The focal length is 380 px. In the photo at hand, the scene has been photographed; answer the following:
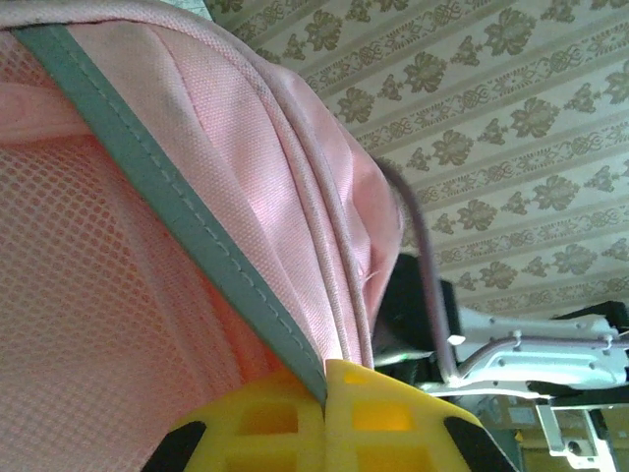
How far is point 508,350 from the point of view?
0.308 m

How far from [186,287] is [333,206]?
2.25 inches

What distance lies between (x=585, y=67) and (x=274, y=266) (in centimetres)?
69.3

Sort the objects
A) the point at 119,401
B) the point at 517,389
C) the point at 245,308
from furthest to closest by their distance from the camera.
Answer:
the point at 517,389 > the point at 119,401 > the point at 245,308

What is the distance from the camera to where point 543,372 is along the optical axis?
324 millimetres

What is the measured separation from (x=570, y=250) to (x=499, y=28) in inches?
16.45

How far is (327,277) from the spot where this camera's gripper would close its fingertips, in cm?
3.6

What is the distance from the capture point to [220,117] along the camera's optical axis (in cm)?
10.7

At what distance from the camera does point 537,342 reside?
317mm

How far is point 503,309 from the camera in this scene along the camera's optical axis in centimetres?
81.2

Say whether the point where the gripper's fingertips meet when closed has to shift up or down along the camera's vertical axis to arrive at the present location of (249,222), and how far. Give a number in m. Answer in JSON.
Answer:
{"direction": "up", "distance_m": 0.038}

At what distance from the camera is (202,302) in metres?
0.094

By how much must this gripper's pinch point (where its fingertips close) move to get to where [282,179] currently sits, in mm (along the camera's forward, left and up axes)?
(26, 13, 52)

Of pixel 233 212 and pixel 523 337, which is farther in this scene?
pixel 523 337

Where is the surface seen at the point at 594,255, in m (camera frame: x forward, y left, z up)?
(0.703, -0.513, -0.034)

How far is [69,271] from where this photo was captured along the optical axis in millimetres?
88

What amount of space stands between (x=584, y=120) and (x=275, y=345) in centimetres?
72.6

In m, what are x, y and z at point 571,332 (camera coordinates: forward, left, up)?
(0.336, -0.225, -0.085)

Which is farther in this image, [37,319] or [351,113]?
[351,113]

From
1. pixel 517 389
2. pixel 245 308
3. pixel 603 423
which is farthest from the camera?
pixel 603 423

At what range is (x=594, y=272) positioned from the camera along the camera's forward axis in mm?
717

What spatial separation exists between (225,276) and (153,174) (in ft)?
0.078

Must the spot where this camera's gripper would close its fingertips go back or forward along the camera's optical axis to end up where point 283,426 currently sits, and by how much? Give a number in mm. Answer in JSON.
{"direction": "back", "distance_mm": 22}

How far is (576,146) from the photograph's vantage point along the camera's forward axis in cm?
63.2

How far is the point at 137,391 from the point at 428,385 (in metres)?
0.231

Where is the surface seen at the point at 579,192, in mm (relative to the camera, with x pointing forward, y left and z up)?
(662, -457, 77)

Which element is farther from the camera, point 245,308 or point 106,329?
point 106,329
